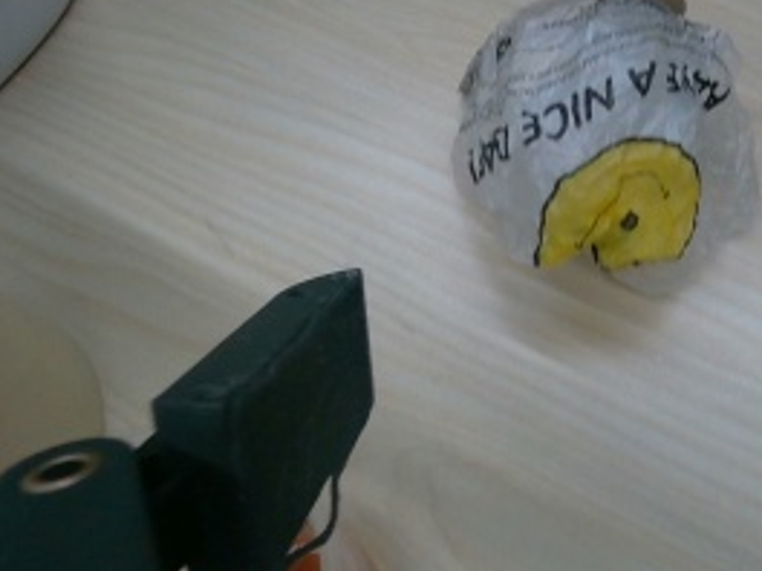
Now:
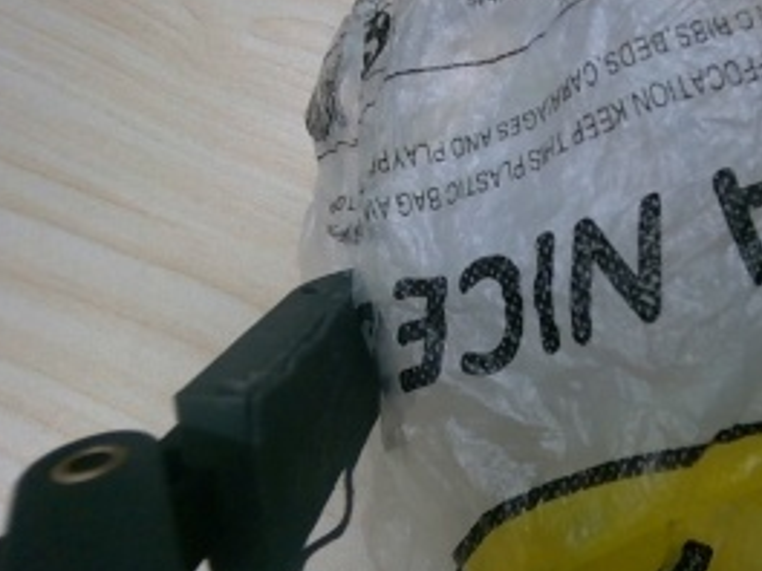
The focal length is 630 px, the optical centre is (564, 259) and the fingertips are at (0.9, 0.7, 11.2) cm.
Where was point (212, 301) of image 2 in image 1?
[417, 168]
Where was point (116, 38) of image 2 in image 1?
[371, 56]
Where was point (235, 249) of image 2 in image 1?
[426, 146]
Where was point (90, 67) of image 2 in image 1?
[358, 67]
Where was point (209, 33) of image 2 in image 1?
[415, 55]
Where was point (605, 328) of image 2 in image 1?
[596, 115]
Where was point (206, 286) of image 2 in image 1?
[415, 162]
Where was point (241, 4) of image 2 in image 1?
[430, 44]
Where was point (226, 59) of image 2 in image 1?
[423, 67]
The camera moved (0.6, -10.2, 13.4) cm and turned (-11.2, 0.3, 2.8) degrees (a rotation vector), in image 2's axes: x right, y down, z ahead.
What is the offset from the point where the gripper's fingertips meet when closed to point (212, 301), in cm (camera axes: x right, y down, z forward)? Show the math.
Match in image 1: (417, 168)
Lens distortion: small
Without the rotation = (417, 168) rotated by (11.2, -0.3, -2.8) degrees = (399, 45)
Shift in y = 45 - 301 = -256 px
Pixels from centre = 45 - 259 = -214 px
Depth = (focal length · move down - pixels from centre · move ahead) / shift = (630 · (-10.2) - (-214) · 13.4) / (-256) = (-6426 - (-2867.6)) / (-256) = -3558.4 / (-256) = 13.9 cm
Right of the camera = (x - centre x) · depth / focal length = (212 - 564) · 13.9 / 630 = -7.8 cm
Down from the camera = (y - centre y) · depth / focal length = (301 - 259) · 13.9 / 630 = 0.9 cm
From the fingertips = (right, down, depth) - fingertips = (-7.8, 0.9, 13.9) - (0.9, 0.7, 11.2) = (-8.7, 0.2, 2.7) cm
Between the fingers? no
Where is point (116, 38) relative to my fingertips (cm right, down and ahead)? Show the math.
Match in image 1: (371, 56)
Lens distortion: small
Without the rotation = (371, 56) rotated by (11.2, -0.3, -2.8) degrees = (337, -80)
Shift in x = 337 - 116 = 221 px
Pixels from centre = 337 - 564 = -227 px
Depth = (focal length · move right - pixels from centre · move ahead) / shift = (630 · 0.6 - (-227) · 13.4) / 221 = (378 - (-3041.8)) / 221 = 3419.8 / 221 = 15.5 cm
Right of the camera ≈ -11.2 cm
Down from the camera ≈ -5.5 cm
From the fingertips = (right, down, depth) - fingertips = (-11.2, -5.5, 15.5) - (0.9, 0.7, 11.2) = (-12.1, -6.2, 4.3) cm
Between the fingers? no
